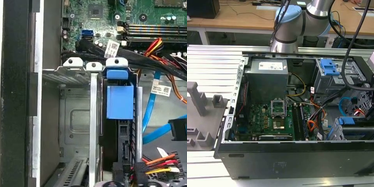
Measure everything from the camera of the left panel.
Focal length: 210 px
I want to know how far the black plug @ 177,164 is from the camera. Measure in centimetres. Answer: 17.4 centimetres
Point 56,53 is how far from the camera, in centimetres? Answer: 27.0 centimetres
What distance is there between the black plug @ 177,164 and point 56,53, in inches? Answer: 7.6 inches
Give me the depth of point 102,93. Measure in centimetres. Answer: 16.7 centimetres
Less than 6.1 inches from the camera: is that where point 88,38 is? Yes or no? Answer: no
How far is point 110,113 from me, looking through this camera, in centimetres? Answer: 16.0 centimetres
